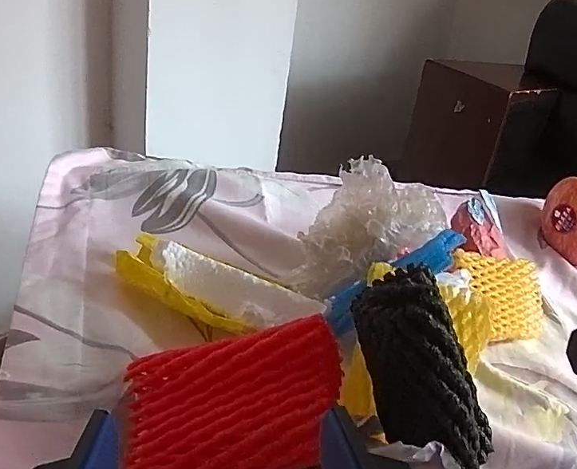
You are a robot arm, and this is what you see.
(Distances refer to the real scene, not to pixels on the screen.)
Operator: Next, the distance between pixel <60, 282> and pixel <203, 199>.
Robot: approximately 13.1 centimeters
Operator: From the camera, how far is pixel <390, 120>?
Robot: approximately 157.3 centimeters
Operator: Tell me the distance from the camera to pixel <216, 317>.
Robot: approximately 24.4 centimeters
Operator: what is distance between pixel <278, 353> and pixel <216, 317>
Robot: approximately 7.5 centimeters
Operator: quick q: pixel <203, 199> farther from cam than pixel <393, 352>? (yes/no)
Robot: yes
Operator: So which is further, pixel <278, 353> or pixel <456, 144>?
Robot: pixel <456, 144>
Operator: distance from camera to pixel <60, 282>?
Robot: approximately 26.7 centimeters
